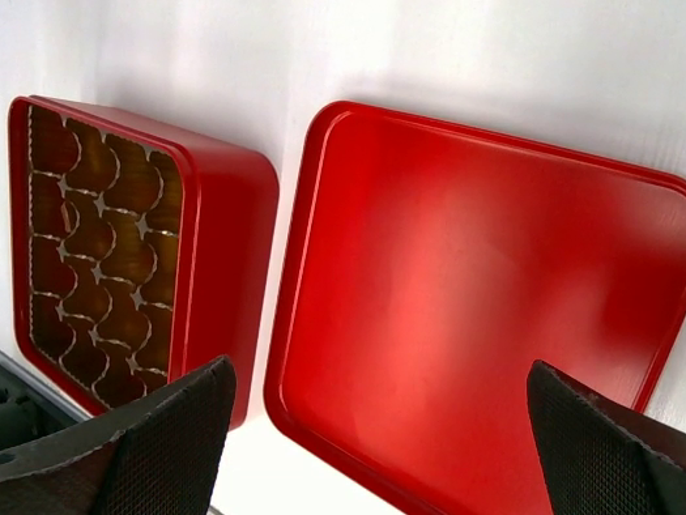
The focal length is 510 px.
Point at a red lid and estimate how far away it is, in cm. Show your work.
Pixel: (460, 255)
Endpoints: (289, 246), (645, 400)
Apparent span = √((645 − 289)² + (400 − 246)²) = 388 px
Physical span ≈ 18.7 cm
Distance from the camera = focal length × physical span / apparent span = 510 × 18.7 / 388 = 24.6 cm
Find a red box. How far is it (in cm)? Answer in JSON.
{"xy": [144, 216], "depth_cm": 27.8}
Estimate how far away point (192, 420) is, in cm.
11.7
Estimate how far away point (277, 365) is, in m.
0.302
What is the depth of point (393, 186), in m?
0.242
